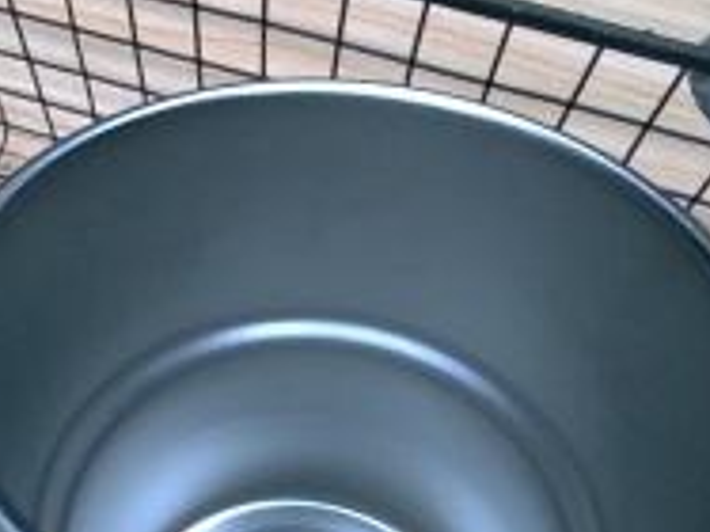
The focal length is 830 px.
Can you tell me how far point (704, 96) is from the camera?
22.7 cm

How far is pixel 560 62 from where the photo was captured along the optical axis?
9.03 inches

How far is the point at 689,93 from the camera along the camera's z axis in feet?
0.745

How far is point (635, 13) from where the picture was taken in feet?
0.787

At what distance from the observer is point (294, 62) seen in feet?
0.726
